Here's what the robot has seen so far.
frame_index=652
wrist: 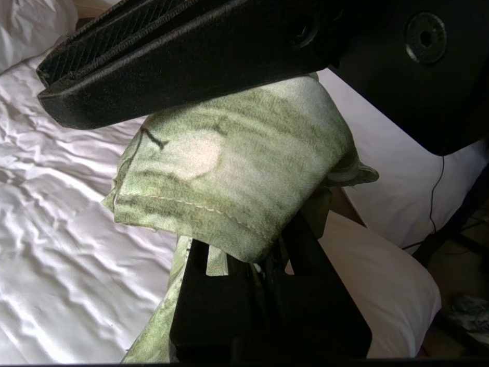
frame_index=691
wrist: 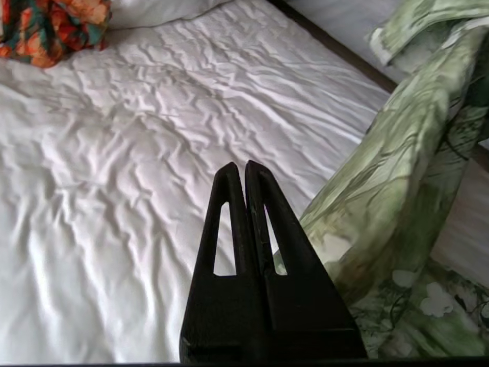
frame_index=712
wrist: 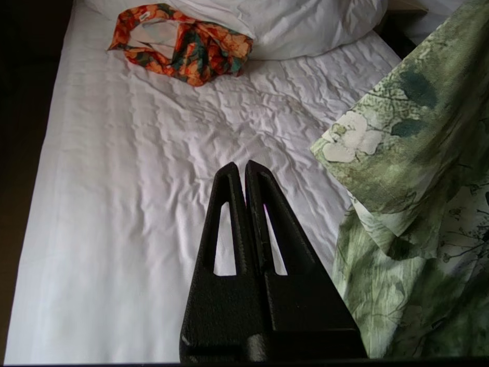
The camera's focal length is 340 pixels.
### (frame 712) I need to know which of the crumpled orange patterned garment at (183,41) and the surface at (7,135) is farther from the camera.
The surface at (7,135).

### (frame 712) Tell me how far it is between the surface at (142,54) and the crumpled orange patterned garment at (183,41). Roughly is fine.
6 in.

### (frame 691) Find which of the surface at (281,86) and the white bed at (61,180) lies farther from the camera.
The surface at (281,86).

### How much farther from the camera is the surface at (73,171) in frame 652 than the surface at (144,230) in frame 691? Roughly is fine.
4 in.

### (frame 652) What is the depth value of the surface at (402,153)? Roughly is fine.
43 in.

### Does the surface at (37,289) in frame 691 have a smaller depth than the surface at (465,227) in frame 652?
Yes.

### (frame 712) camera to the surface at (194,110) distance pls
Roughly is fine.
36 in.

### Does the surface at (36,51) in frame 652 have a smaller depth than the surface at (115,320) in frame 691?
No.

